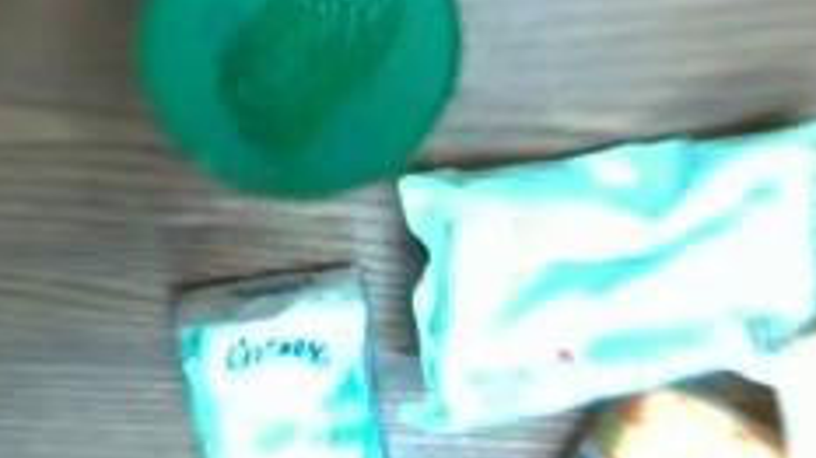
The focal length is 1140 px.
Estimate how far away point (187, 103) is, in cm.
22.7
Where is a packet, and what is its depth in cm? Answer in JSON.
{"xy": [274, 333], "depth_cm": 29.9}
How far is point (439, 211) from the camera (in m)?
0.289
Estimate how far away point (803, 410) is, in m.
0.301
